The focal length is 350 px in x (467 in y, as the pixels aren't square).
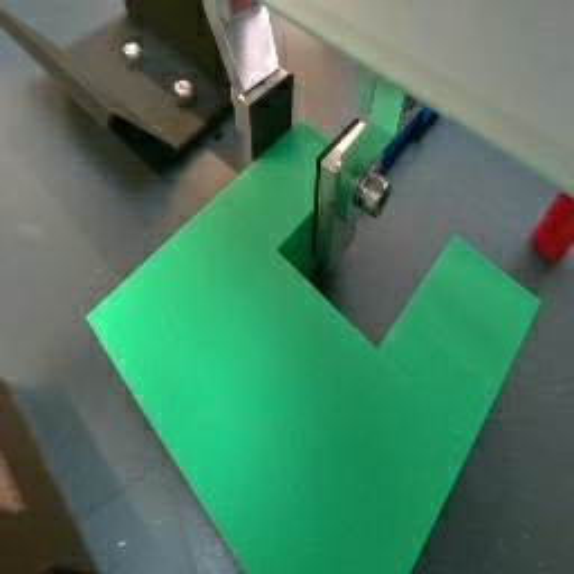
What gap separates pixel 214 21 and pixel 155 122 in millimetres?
93

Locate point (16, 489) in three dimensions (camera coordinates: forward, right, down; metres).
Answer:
(0.094, -0.071, 0.041)

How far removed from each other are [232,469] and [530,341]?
12.6cm

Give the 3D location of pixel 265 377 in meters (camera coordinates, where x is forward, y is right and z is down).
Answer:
(0.099, -0.004, 0.019)

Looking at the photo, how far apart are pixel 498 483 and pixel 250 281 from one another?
3.90 inches

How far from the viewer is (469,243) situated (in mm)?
164

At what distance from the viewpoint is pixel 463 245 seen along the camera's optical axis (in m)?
0.117

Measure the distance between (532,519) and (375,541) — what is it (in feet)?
0.226

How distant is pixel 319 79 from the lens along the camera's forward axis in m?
0.223

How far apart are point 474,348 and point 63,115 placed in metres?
0.238

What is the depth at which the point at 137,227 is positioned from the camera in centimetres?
17.1

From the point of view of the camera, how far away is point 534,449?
0.403 feet

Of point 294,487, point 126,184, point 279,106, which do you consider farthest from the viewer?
point 126,184

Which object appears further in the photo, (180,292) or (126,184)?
(126,184)

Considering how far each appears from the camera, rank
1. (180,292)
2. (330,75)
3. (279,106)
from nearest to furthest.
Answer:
1. (180,292)
2. (279,106)
3. (330,75)

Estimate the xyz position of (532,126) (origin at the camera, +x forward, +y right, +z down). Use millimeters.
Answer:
(56, 40, -19)

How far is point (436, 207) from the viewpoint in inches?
6.83

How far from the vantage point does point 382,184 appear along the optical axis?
0.114 metres

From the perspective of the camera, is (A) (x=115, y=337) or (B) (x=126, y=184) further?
(B) (x=126, y=184)

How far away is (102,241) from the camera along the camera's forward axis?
6.61 inches

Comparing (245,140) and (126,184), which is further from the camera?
(126,184)

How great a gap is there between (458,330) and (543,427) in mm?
56

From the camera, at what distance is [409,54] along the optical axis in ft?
0.216
